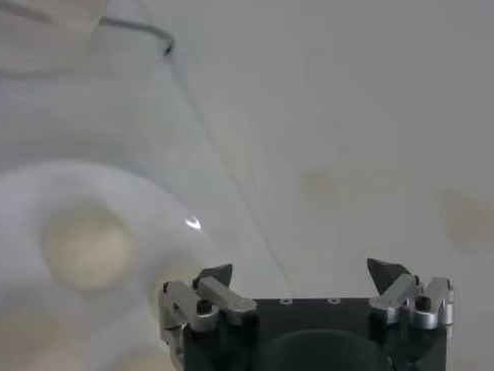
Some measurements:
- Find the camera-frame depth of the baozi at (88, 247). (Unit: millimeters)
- Close to 343 millimeters.
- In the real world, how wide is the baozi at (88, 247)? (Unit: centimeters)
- About 9.5 centimeters across.
